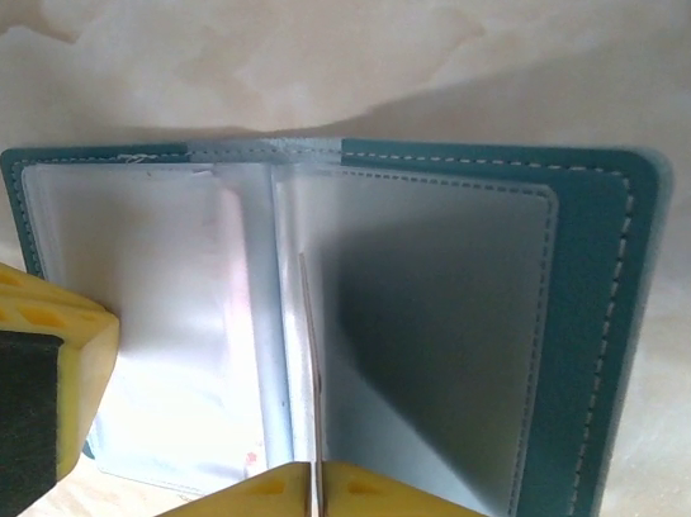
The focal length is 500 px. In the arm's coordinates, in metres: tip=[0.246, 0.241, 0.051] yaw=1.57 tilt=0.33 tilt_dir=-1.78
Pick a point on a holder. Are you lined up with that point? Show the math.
Holder: at (601, 316)
Going straight down, the gripper lands at: (362, 386)
Error right in the picture ≈ 0.050 m
Error up in the picture ≈ 0.025 m
Picture right, in the arm's axes = (cos(yaw), sin(yaw)) = (cos(1.57), sin(1.57)) = (0.001, 1.000)
Picture up, in the arm's axes = (-sin(yaw), cos(yaw)) = (-1.000, 0.001)
Move = error right · picture right + error up · picture up = 0.050 · (0.001, 1.000) + 0.025 · (-1.000, 0.001) = (-0.025, 0.050) m
New position = tip + move = (0.246, 0.241) + (-0.025, 0.050) = (0.221, 0.291) m
Length of the move = √((-0.025)² + 0.050²) = 0.056 m
Lined up (within 0.02 m)? 0.056 ≥ 0.02, so no
